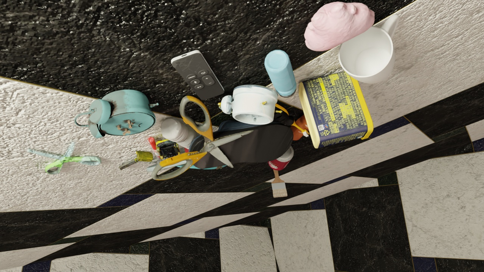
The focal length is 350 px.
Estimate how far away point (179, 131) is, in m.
0.703
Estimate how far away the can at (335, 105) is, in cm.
68.0
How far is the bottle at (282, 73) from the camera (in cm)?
59.7
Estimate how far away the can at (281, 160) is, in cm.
106.6
